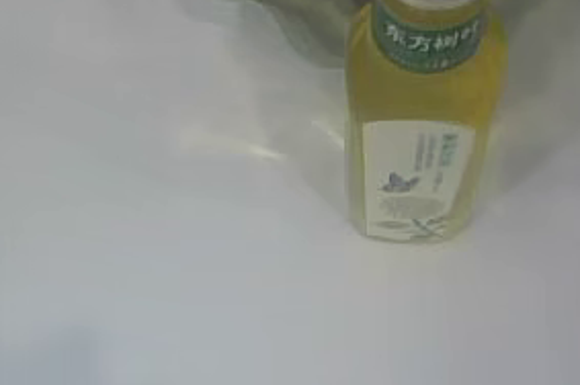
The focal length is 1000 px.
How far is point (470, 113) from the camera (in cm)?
38.1
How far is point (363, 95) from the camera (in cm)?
38.3
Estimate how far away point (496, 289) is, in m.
0.49
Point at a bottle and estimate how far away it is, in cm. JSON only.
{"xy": [427, 46], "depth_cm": 35.1}
